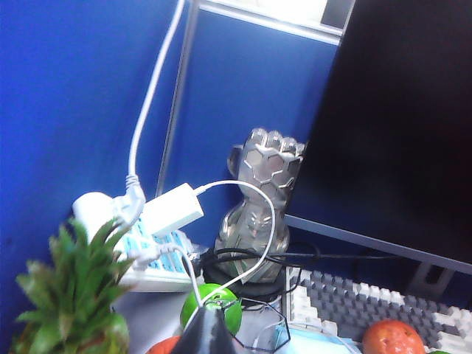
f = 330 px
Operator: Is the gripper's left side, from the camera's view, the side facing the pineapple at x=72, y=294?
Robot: yes
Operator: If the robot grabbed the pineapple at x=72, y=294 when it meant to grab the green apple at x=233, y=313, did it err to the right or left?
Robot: left
